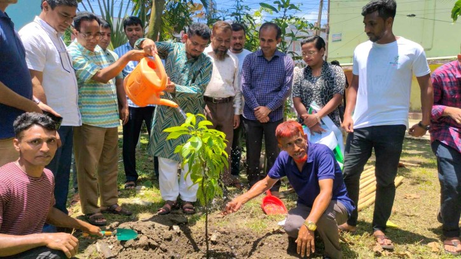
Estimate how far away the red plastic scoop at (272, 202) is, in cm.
442.6
